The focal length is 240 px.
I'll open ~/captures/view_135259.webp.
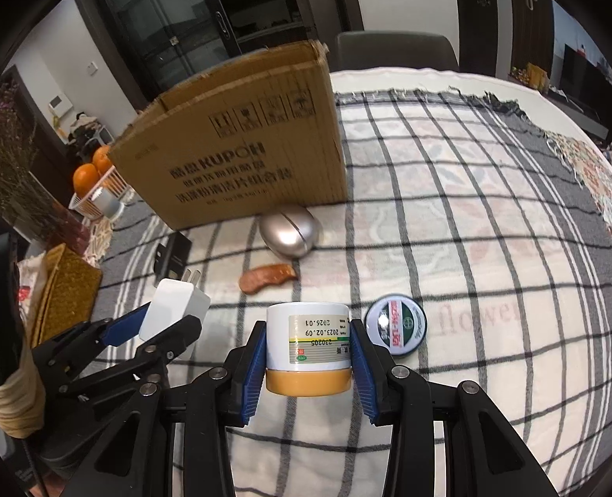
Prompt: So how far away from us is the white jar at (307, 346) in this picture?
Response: 9.0 cm

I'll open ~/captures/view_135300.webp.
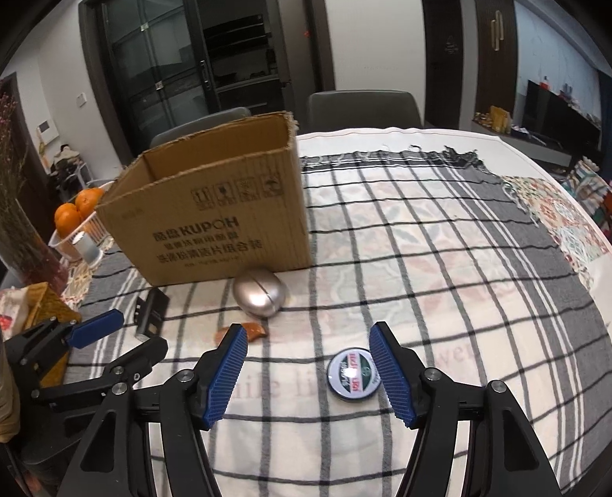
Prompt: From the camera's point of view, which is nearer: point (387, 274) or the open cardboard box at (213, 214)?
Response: the open cardboard box at (213, 214)

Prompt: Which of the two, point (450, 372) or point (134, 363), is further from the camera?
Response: point (450, 372)

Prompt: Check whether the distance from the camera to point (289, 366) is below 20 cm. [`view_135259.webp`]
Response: yep

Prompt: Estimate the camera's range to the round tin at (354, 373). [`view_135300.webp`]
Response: 17.4 cm

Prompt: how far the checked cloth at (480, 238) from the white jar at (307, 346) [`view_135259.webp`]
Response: 20.5 cm

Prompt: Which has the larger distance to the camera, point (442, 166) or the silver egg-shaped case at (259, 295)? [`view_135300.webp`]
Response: point (442, 166)

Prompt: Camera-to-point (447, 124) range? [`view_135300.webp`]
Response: 243.3 cm

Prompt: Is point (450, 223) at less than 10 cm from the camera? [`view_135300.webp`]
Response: nope

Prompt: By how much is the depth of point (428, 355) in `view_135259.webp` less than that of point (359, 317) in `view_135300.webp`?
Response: 7.7 cm

